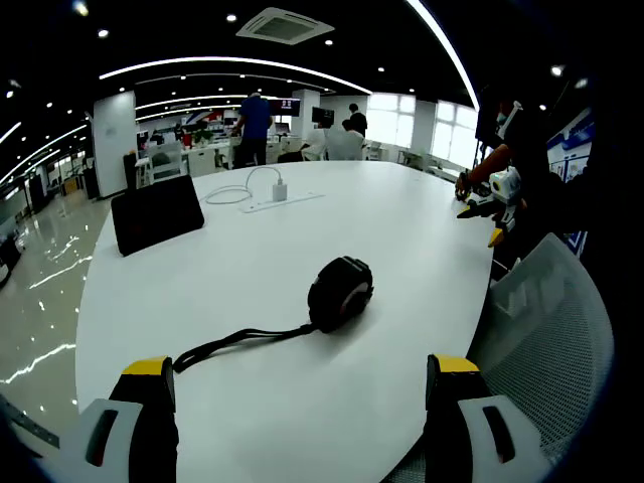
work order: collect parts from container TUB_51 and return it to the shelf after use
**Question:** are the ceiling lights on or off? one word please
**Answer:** on

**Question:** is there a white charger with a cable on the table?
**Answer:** yes, there is

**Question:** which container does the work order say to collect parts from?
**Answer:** the parts should be collected from TUB_51.

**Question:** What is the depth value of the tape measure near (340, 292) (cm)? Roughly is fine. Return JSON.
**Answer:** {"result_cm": 23}

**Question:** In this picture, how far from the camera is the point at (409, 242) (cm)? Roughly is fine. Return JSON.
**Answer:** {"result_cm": 49}

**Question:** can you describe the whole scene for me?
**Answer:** it's a wide fisheye view of a big open office with a dark ceiling and bright strip lights. a white table fills the middle, with a few objects on it and gripper fingers at the bottom edge. there are desks, people and windows in the background.

